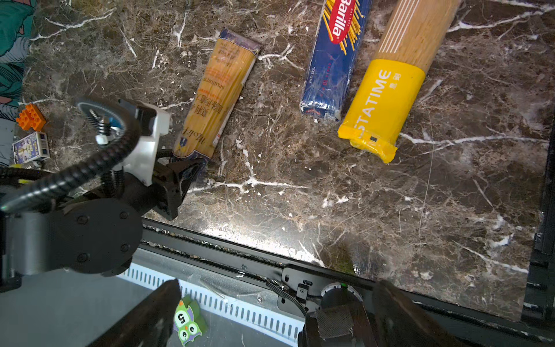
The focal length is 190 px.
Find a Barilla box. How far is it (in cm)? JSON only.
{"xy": [340, 33], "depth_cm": 29.1}
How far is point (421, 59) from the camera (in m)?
0.278
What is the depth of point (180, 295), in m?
0.099
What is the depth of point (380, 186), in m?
0.312
